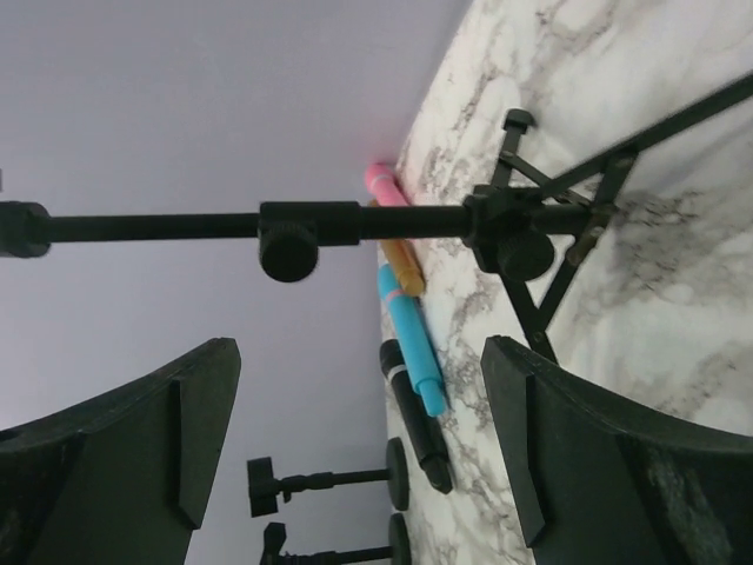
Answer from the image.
[request] Which would a lidar pulse from the camera bounce back from sooner: the pink cylinder at (x=380, y=177) or the round knob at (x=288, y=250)?
[reply] the round knob
[request] If the lens is focused on the pink cylinder at (x=380, y=177), should I tell the photographer to turn the focus farther or nearer to sharpen the round knob?
[reply] nearer
